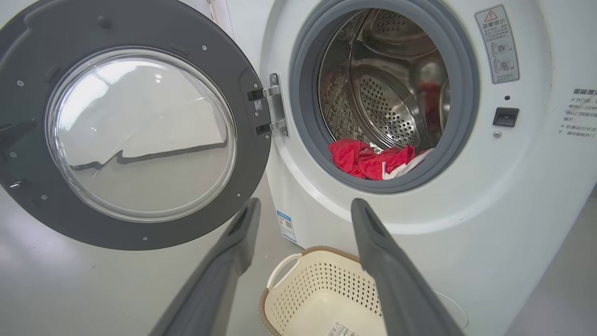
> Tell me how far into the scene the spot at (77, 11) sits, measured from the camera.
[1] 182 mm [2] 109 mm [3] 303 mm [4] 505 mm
3
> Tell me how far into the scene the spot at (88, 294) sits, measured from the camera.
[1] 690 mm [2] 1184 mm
1
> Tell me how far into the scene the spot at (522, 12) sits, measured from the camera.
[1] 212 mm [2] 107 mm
1
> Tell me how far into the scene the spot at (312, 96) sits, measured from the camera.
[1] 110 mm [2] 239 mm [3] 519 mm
3
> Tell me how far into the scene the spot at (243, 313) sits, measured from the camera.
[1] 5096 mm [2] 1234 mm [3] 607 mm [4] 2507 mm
3
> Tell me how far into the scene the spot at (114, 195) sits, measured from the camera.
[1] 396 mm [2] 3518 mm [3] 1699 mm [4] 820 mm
1
